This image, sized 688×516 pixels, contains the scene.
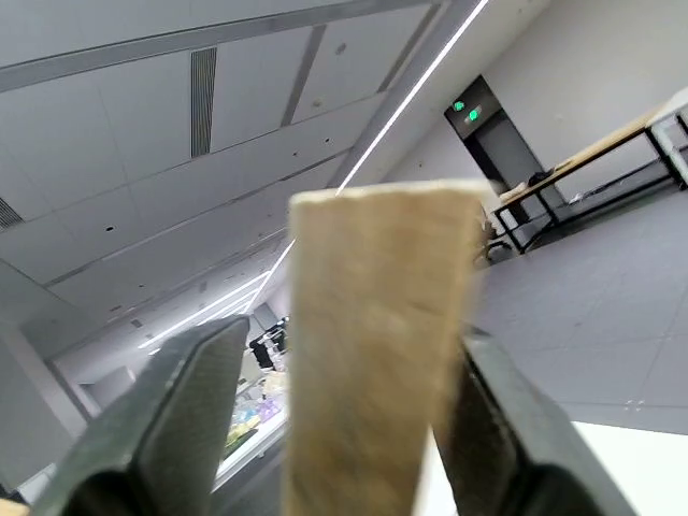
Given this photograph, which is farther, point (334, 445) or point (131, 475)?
point (334, 445)

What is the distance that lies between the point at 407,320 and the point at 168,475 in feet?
0.17

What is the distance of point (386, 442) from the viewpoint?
7.0 centimetres

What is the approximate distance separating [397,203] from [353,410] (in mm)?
45

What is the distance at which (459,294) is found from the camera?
0.06 meters

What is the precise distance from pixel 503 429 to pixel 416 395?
1.6 centimetres

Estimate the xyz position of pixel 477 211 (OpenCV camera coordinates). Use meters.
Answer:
(0.026, -0.013, 0.063)

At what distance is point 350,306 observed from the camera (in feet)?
0.23

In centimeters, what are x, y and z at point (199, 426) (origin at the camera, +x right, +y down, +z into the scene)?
(-3.0, 3.1, 7.0)

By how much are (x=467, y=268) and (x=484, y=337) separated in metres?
0.02

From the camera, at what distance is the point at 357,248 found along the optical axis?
0.222 ft

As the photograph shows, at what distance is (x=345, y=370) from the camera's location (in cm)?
7.2

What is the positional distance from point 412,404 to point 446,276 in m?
0.03

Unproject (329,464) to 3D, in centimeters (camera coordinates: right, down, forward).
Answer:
(-0.3, 4.2, 7.4)

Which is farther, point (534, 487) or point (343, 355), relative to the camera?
point (343, 355)

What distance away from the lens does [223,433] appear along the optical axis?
0.273 ft

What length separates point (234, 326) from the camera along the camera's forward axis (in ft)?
0.29

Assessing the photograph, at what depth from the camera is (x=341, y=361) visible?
0.07 m

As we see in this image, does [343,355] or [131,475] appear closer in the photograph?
[131,475]

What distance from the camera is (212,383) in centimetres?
7.7

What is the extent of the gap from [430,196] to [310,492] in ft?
0.23
